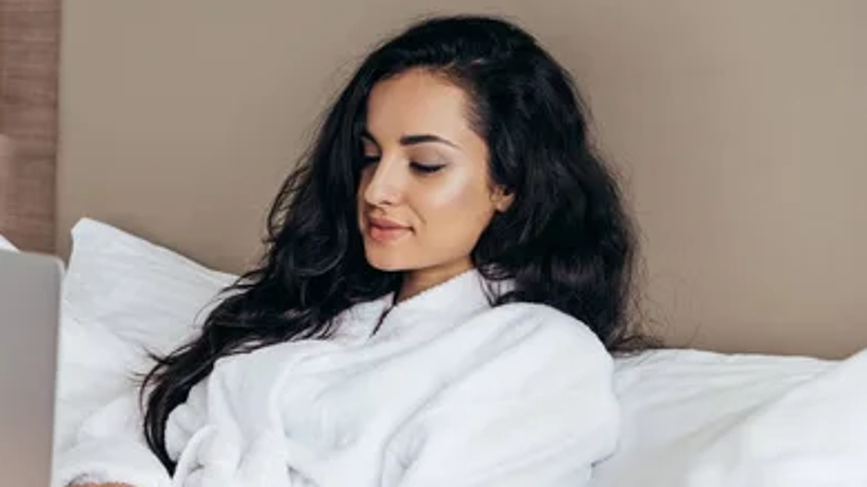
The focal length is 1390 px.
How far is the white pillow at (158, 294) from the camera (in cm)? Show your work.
Opposite edges: (70, 230), (220, 292)
Real size ≈ 24.2 cm
Apparent size = √((220 − 70)² + (292 − 230)²) = 162 px
Depth = focal length × real size / apparent size = 1390 × 24.2 / 162 = 207.6 cm
